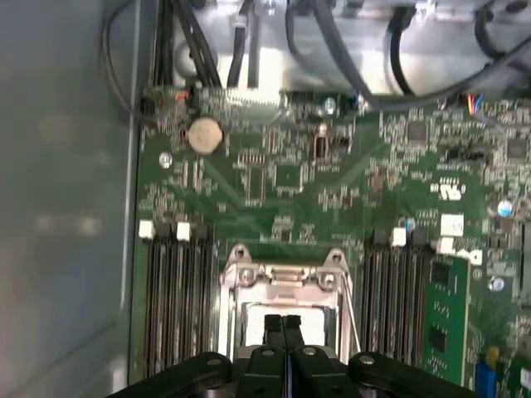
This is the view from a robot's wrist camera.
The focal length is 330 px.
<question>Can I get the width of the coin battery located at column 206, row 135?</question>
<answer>Looks like 20 millimeters.</answer>
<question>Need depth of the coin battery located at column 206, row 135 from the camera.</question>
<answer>Roughly 187 millimeters.</answer>
